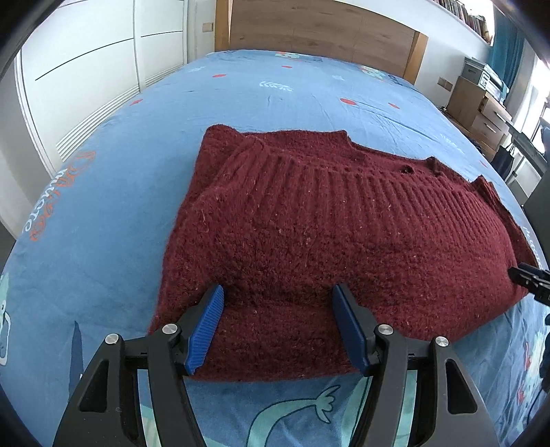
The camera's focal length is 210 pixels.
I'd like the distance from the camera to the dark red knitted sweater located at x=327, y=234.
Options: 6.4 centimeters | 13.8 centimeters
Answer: 13.8 centimeters
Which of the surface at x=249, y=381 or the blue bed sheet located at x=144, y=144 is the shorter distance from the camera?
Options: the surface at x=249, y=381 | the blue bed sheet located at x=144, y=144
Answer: the surface at x=249, y=381
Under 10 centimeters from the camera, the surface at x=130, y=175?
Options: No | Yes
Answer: No
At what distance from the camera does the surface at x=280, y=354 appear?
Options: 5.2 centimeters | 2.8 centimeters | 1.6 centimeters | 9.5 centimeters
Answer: 9.5 centimeters
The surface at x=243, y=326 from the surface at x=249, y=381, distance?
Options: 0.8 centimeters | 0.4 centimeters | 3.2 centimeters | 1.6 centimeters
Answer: 3.2 centimeters
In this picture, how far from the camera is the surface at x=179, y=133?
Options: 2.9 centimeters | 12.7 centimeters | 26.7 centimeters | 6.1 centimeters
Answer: 26.7 centimeters
